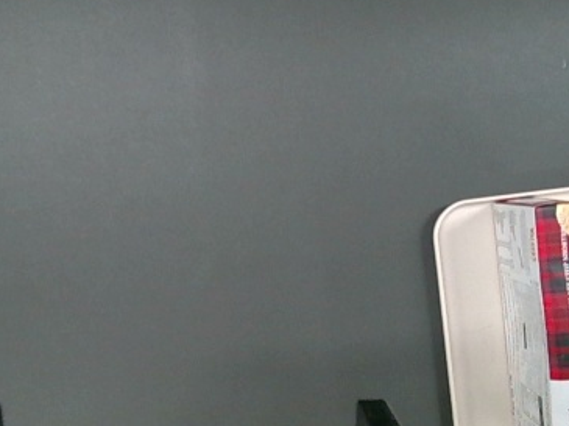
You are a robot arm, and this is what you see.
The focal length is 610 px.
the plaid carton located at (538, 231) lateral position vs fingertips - right 276 mm
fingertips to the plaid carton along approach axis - 330 mm
